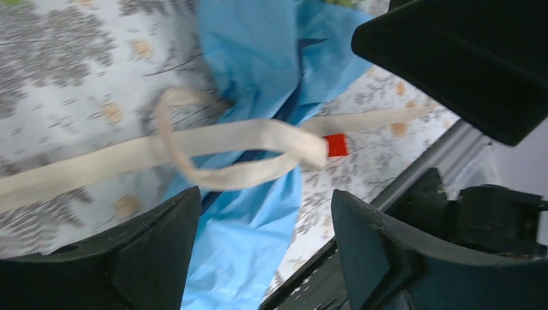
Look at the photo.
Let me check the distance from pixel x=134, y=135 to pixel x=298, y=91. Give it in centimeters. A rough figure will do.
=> ~14 centimeters
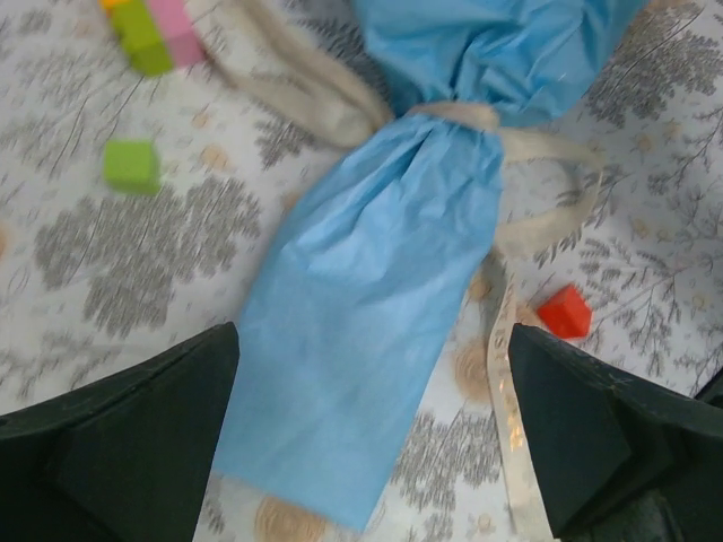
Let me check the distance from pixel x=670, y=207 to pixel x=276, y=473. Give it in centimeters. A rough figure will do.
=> ~33 centimeters
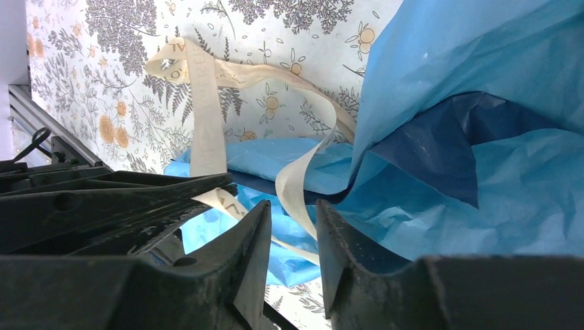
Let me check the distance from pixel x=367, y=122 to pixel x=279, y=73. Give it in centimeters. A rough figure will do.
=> ~14 centimeters
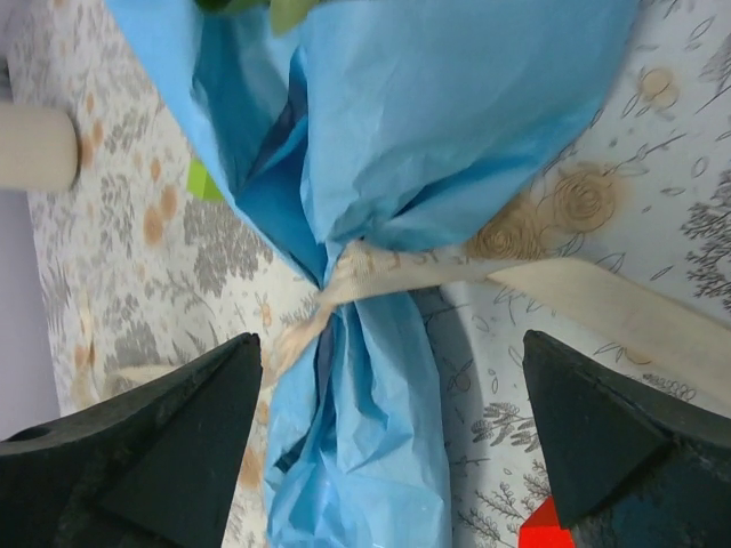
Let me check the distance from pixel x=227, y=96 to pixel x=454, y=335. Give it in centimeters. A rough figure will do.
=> ~16 centimeters
